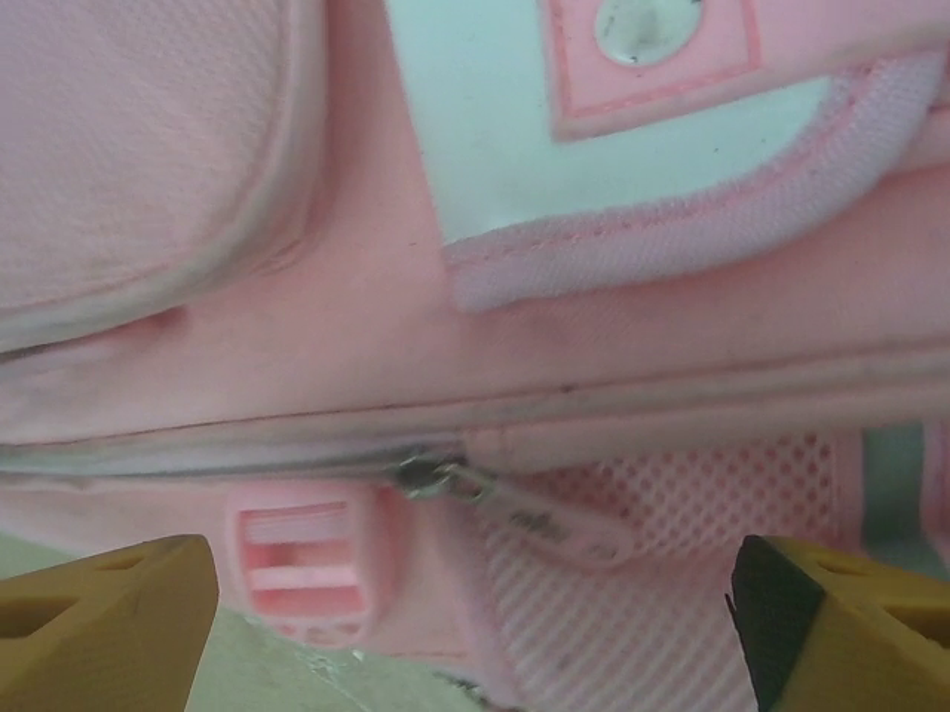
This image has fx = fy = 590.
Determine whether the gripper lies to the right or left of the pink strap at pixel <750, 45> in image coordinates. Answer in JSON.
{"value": "left"}

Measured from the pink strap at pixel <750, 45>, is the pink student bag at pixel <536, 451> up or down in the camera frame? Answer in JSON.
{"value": "down"}

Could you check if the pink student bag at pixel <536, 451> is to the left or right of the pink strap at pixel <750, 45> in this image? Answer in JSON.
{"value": "left"}

